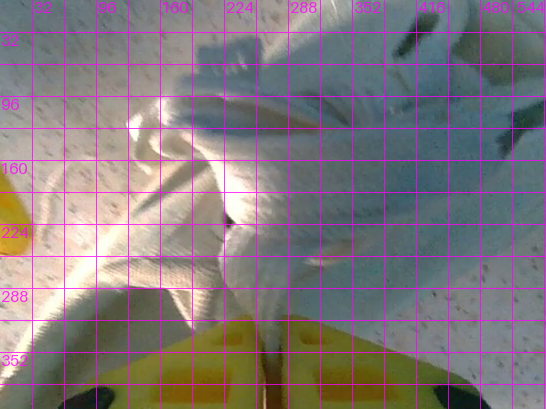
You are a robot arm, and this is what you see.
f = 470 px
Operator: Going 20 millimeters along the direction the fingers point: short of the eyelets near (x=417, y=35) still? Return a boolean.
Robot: true
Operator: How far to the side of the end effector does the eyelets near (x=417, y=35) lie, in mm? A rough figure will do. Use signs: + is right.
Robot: +40
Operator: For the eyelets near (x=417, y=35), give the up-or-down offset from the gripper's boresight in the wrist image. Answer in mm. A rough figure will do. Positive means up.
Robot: +48
